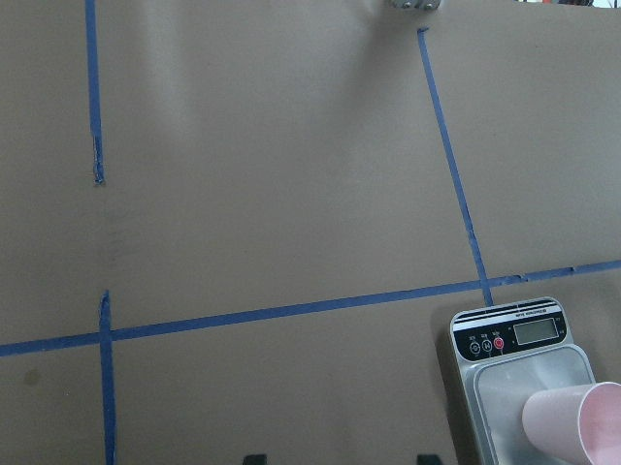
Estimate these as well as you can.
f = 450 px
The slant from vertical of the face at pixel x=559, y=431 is 7 degrees.
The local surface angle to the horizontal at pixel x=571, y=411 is 81 degrees.
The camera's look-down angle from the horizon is 68 degrees.
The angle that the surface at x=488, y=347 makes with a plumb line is 89 degrees.
